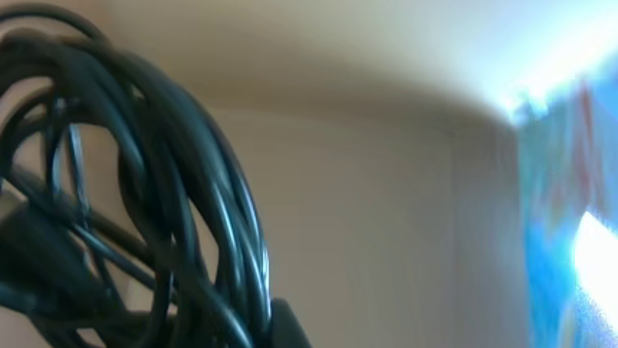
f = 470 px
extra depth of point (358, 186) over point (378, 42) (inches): 10.3
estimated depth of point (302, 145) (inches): 38.6
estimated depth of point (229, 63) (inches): 31.2
